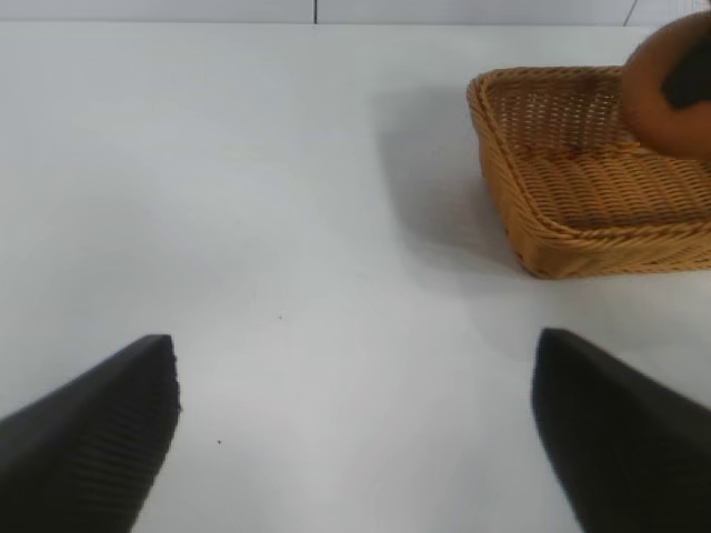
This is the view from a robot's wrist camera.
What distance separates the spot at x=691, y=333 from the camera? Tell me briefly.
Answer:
Maybe 43.0 centimetres.
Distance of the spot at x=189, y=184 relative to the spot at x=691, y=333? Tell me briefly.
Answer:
About 41.2 centimetres.
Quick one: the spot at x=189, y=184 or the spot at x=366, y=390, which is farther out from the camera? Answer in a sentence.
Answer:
That would be the spot at x=189, y=184.
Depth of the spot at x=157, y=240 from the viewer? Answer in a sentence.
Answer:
It's about 44.6 centimetres away.
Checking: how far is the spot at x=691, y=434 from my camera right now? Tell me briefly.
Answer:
Looks like 7.7 centimetres.
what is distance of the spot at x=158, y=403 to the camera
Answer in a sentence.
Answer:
That's 11.2 centimetres.
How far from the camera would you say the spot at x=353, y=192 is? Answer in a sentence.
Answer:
The depth is 49.8 centimetres.
